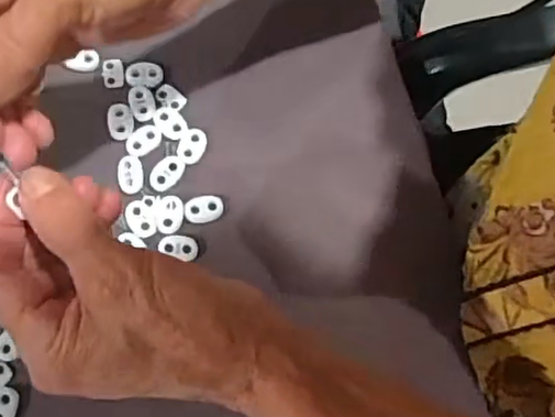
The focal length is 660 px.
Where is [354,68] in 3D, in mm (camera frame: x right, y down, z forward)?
(45, -84, 409)

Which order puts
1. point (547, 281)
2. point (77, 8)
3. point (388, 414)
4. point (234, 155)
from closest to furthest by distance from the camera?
point (77, 8) < point (388, 414) < point (547, 281) < point (234, 155)

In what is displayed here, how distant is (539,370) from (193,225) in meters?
0.190

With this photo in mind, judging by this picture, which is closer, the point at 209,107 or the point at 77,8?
the point at 77,8

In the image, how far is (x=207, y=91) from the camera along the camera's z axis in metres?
0.401

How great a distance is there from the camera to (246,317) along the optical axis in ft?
0.765

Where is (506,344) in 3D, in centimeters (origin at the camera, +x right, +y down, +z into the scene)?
(11.1, 6.7, 34.4)

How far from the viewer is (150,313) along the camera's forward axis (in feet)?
0.706

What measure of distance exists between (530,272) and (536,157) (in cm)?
5.5

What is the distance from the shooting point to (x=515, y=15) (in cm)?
45.4

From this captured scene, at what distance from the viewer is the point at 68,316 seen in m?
0.221

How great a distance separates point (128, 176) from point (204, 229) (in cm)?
5.4

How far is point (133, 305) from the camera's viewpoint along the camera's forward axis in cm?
21.4

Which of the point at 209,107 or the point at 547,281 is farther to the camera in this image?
the point at 209,107

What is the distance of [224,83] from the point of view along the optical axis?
15.82 inches

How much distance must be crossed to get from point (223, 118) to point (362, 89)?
0.085m

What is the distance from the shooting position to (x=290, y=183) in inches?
15.56

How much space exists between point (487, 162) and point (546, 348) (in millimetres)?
140

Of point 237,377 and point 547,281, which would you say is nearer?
point 237,377

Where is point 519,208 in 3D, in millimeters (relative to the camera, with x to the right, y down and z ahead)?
(114, 0, 337)

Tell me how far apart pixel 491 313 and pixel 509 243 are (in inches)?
1.41

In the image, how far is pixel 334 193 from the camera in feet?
1.305

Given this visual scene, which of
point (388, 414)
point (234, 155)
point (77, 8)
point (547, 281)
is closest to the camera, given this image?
point (77, 8)
